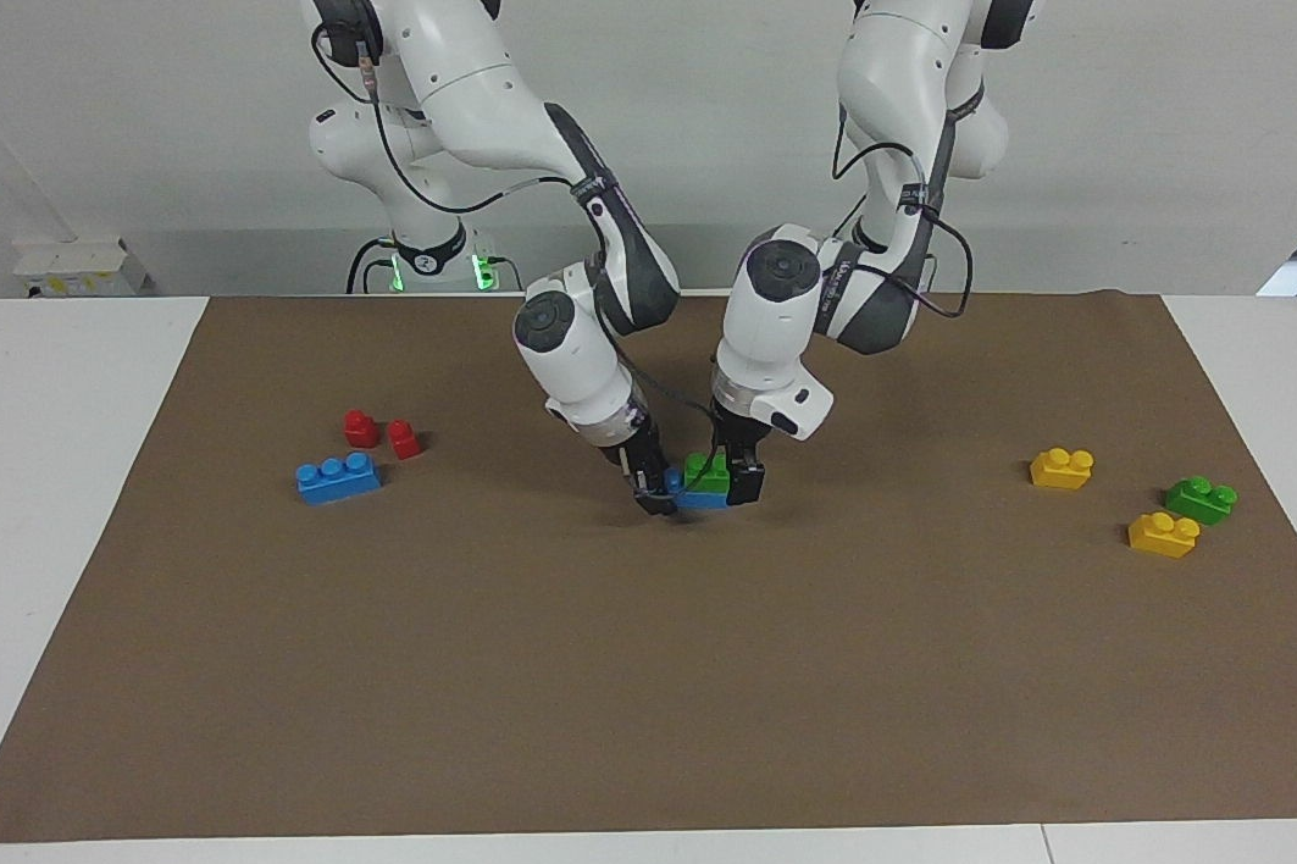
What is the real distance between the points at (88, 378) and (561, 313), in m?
0.838
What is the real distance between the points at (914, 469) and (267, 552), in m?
0.868
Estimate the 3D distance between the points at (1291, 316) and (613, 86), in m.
1.335
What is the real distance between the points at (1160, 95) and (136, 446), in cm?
210.2
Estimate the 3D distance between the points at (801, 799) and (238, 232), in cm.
185.3
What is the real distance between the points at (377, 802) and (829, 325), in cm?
69.0
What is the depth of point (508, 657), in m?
0.886
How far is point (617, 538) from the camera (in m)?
0.979
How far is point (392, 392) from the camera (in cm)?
111.0
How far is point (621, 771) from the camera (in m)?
0.815
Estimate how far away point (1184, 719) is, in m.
0.858
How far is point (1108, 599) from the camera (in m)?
0.942
